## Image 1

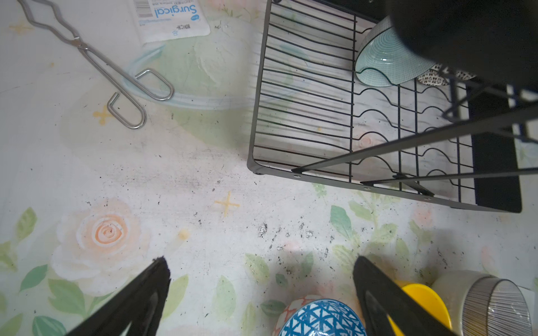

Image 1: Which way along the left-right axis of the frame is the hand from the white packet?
right

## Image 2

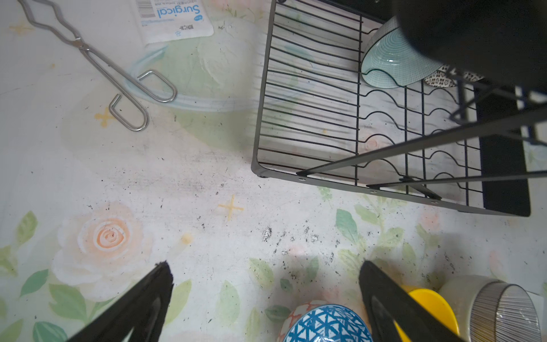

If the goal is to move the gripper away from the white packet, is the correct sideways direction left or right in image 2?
right

